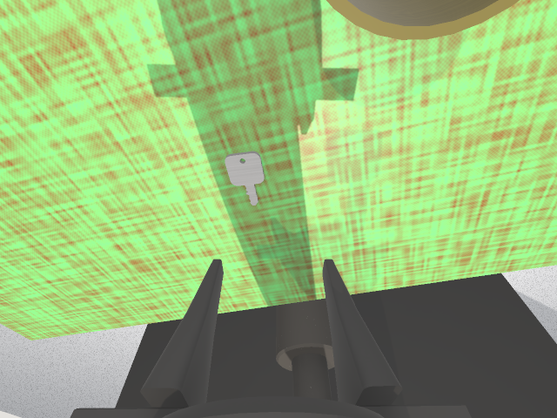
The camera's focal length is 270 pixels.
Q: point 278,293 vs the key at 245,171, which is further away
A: point 278,293
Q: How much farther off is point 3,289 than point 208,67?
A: roughly 138 mm
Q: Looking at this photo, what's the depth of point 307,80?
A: roughly 159 mm
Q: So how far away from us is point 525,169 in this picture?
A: roughly 198 mm
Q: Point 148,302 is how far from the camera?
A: roughly 309 mm
